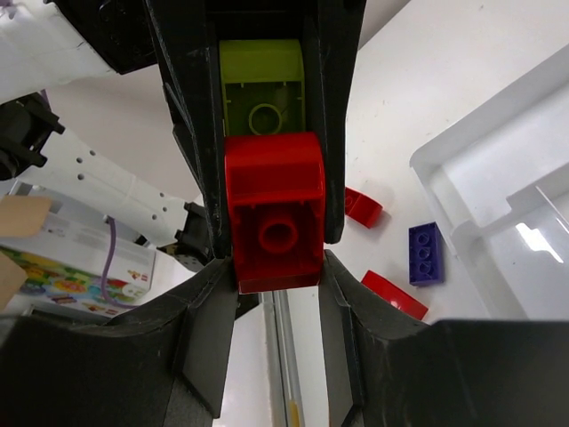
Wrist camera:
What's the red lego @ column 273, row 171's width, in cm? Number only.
3.2

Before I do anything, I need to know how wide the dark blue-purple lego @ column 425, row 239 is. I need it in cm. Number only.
3.4

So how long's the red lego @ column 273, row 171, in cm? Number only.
5.8

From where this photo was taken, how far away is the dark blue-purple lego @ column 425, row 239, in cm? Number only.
36.5

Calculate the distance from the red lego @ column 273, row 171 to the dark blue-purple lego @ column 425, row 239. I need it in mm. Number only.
293

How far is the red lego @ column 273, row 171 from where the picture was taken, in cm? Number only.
11.4

